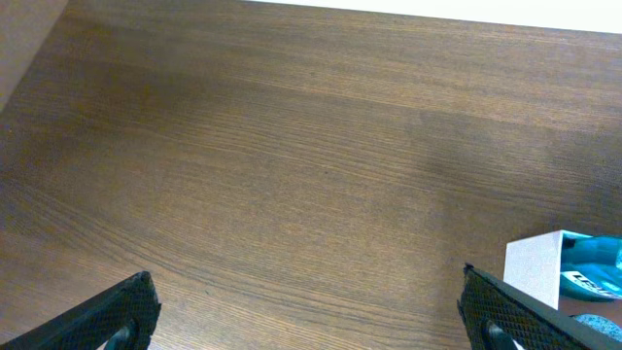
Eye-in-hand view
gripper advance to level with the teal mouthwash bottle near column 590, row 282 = 3.9 inches
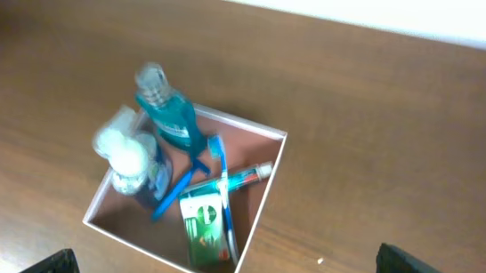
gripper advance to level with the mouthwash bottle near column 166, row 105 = 10.0 inches
